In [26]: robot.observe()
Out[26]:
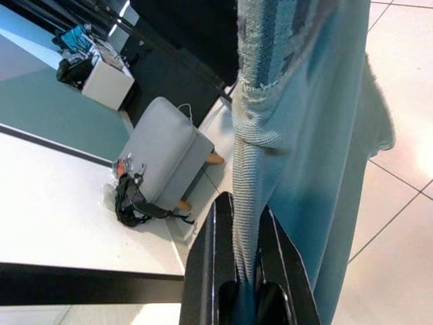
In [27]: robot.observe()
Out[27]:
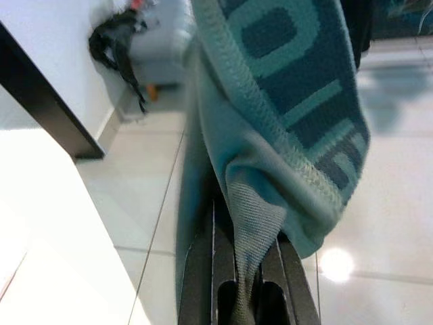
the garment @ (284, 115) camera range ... 0.085 m
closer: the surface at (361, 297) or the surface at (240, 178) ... the surface at (240, 178)
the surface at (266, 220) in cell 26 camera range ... 0.080 m
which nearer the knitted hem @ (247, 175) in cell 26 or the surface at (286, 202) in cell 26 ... the knitted hem @ (247, 175) in cell 26
